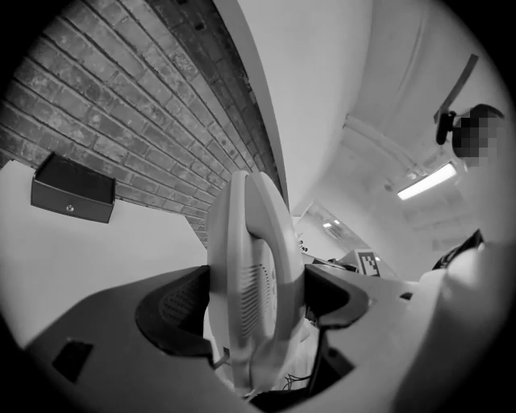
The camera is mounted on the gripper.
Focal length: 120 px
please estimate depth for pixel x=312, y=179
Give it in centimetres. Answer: 210.6
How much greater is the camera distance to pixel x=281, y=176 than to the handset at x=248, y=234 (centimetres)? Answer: 100.7
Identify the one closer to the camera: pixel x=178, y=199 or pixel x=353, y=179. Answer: pixel x=178, y=199
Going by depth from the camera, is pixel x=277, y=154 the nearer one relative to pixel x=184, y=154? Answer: no
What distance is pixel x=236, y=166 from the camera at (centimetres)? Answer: 72.1
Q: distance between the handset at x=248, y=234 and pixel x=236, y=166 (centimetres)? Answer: 69.0
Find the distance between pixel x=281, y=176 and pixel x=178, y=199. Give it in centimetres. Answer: 87.1
